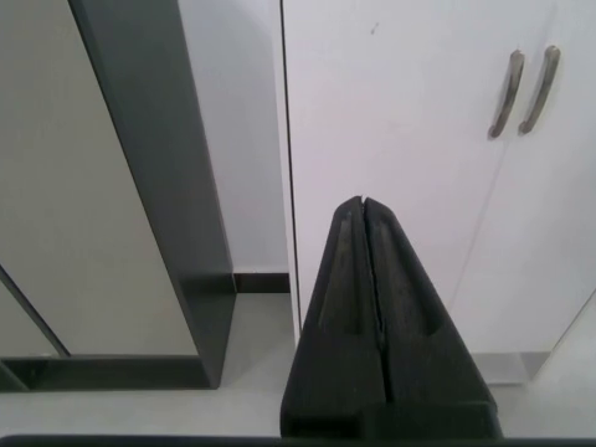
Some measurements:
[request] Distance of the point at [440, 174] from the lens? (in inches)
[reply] 18.8
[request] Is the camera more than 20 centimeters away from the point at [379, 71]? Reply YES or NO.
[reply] YES.
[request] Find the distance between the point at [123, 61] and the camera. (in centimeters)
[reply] 46.6
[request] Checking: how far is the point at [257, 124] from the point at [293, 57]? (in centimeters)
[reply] 38.1
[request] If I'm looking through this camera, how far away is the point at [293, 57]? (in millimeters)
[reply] 390
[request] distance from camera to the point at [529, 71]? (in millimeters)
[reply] 392
